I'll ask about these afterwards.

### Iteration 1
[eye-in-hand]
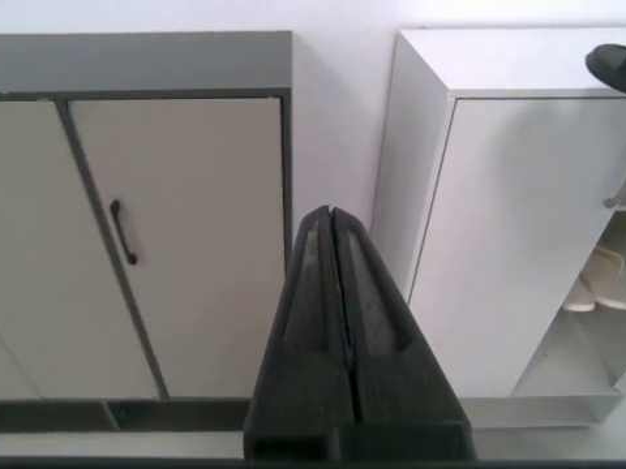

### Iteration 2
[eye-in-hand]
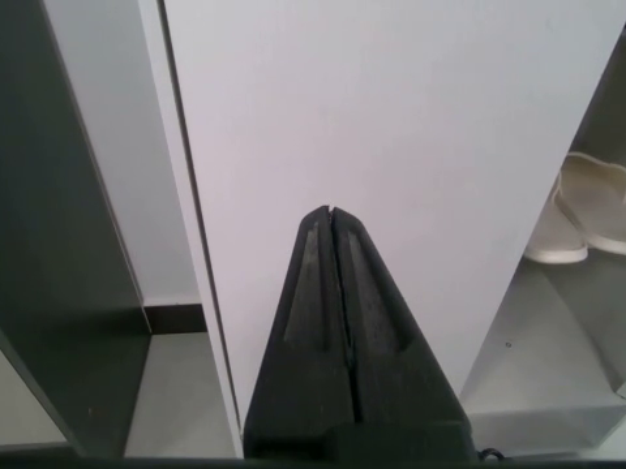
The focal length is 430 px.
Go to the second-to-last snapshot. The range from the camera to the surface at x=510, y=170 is twenty-one inches.
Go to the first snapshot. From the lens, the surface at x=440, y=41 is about twenty-five inches away.
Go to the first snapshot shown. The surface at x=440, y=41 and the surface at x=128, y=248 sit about twenty-one inches from each other.
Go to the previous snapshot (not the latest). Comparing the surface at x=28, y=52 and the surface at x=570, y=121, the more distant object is the surface at x=28, y=52.
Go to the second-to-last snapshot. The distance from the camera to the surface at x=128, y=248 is twenty-three inches.
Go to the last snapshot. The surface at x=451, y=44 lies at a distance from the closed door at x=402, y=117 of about two inches.
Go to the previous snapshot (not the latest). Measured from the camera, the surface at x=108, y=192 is twenty-one inches away.
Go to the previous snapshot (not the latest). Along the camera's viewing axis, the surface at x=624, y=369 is thirty-five inches out.
